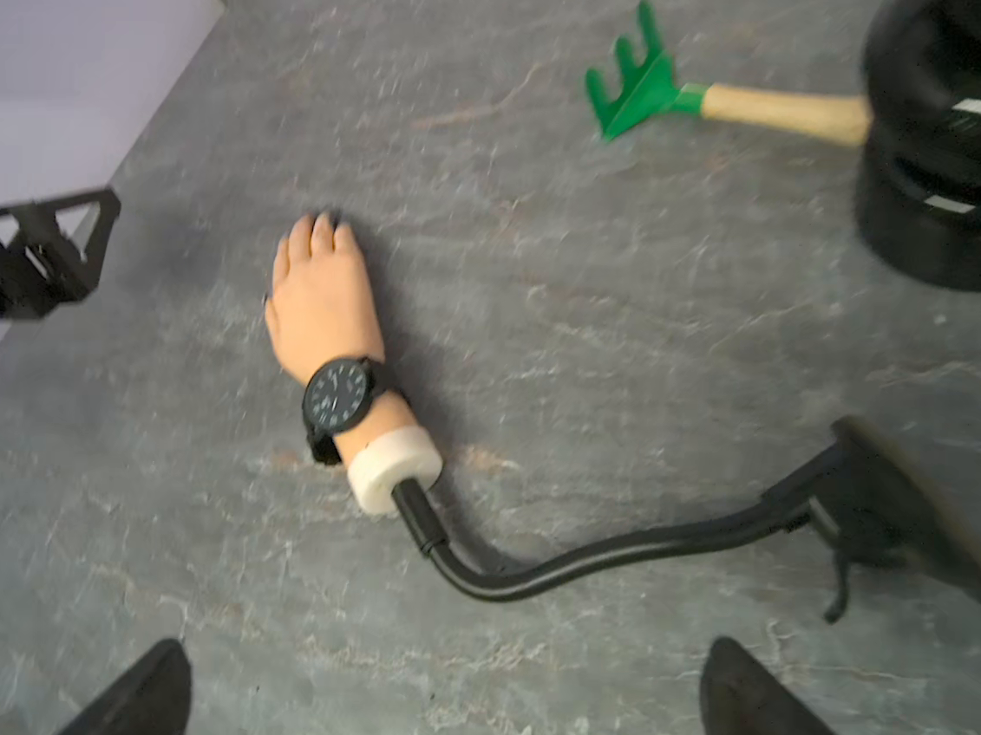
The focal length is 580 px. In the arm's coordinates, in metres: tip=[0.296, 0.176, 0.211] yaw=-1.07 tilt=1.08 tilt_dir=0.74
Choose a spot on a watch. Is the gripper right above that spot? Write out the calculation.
Watch: pixel (344, 387)
Spot straight below the gripper: (630, 723)
Error right in the picture ≈ -0.117 m
Error up in the picture ≈ 0.145 m
Picture right, in the arm's axes = (cos(yaw), sin(yaw)) = (cos(-1.07), sin(-1.07)) = (0.480, -0.877)
Picture up, in the arm's axes = (-sin(yaw), cos(yaw)) = (0.877, 0.480)
Move = error right × picture right + error up × picture up = -0.117 × (0.480, -0.877) + 0.145 × (0.877, 0.480) = (0.071, 0.172) m
Goal = tip + move = (0.296, 0.176) + (0.071, 0.172) = (0.367, 0.348) m
Distance to move = √(0.071² + 0.172²) = 0.186 m
Lined up (within 0.02 m)? 0.186 ≥ 0.02, so no
